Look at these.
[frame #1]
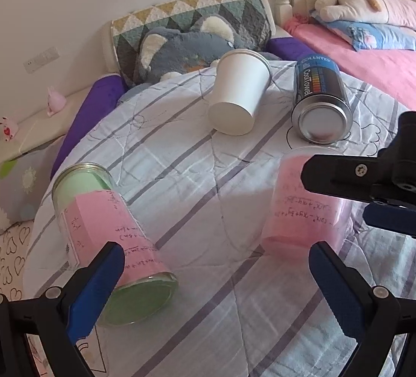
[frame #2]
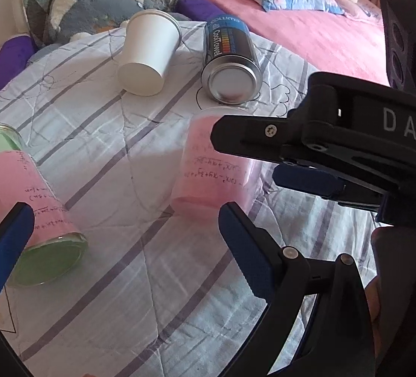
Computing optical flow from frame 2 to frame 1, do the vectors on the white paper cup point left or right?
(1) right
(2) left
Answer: (1)
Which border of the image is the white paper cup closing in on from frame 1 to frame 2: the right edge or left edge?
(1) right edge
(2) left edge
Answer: (2)
